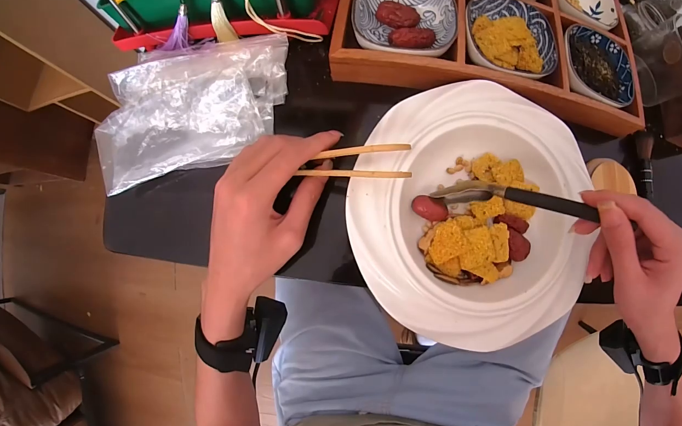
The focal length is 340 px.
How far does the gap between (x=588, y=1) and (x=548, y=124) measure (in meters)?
0.244

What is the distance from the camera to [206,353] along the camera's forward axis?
277 millimetres

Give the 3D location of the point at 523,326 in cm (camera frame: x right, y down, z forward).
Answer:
(14.6, 9.0, 23.3)

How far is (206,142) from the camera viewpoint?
0.294m

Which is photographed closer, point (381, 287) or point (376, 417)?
point (381, 287)

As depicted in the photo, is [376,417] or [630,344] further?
[376,417]

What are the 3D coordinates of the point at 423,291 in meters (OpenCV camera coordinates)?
(0.062, 0.059, 0.244)

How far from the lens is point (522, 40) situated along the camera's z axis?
27.0 cm

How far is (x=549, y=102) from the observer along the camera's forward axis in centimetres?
25.4

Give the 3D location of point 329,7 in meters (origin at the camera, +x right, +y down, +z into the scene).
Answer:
(-0.019, -0.207, 0.295)

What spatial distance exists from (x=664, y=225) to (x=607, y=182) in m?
0.132

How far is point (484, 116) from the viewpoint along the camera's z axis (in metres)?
0.252

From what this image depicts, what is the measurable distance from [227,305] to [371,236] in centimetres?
12.8

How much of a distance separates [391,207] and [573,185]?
163 millimetres

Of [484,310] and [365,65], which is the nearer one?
[484,310]

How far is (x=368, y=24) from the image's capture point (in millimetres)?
287

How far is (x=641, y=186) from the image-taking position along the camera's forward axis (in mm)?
275

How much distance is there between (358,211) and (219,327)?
15.1 cm

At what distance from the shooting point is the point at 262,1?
0.849 ft

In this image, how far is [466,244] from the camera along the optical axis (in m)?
0.257

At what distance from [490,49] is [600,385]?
695mm
